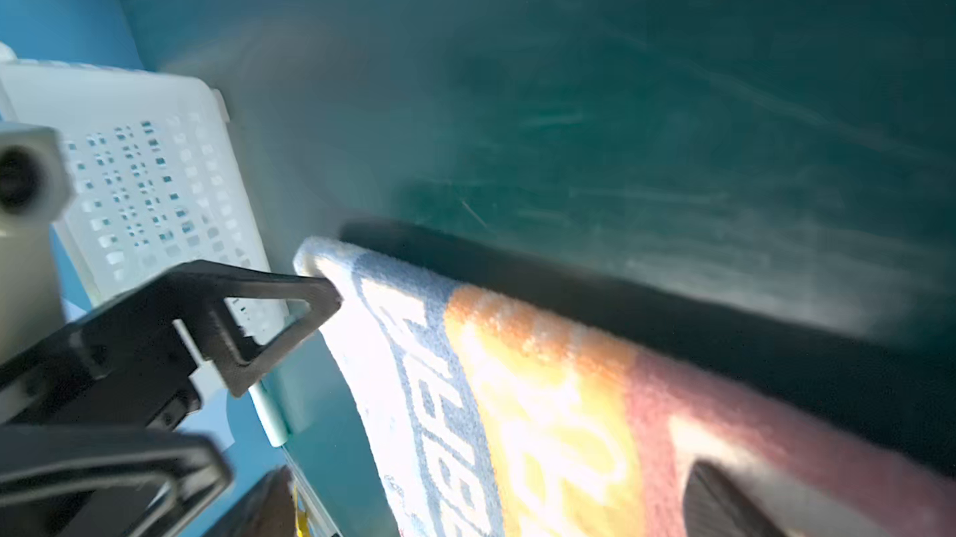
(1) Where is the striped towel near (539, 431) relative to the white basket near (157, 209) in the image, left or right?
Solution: right
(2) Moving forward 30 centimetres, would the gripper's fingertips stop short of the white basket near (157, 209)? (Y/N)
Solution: N
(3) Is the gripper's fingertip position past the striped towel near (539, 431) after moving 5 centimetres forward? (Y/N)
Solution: Y
